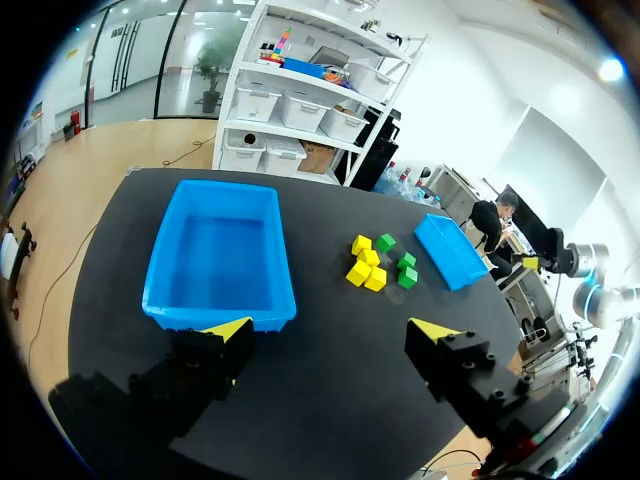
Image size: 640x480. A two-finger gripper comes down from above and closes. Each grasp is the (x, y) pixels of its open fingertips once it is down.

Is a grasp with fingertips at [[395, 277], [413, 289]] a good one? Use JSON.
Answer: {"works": true}

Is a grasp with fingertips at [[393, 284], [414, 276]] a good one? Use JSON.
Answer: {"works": true}

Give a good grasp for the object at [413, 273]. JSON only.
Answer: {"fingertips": [[395, 278], [413, 288]]}

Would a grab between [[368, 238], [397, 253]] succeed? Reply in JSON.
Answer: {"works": true}

